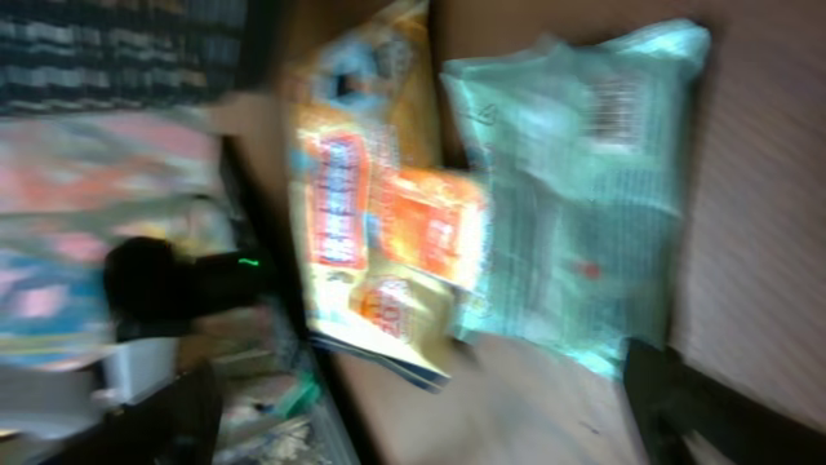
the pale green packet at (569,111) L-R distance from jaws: 61 mm right
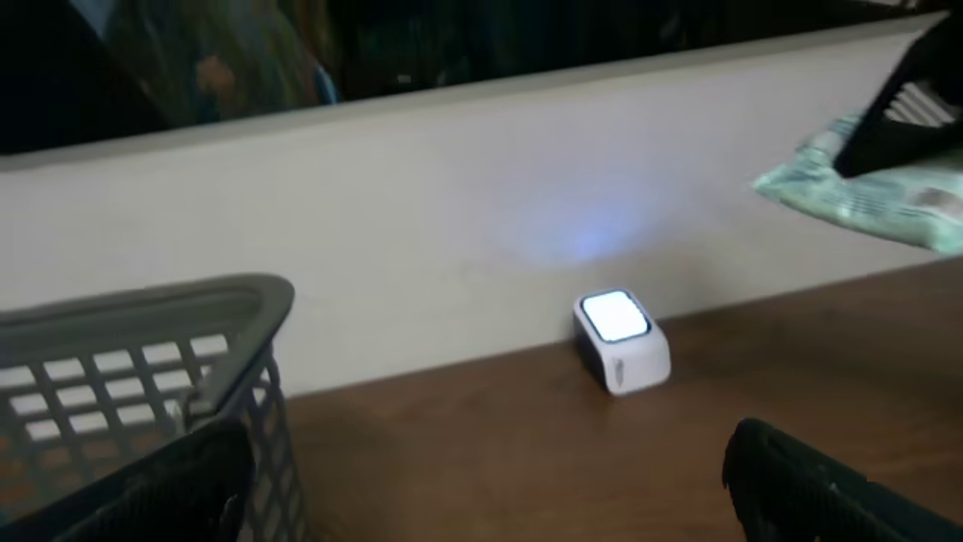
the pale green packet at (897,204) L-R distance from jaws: 251 mm right
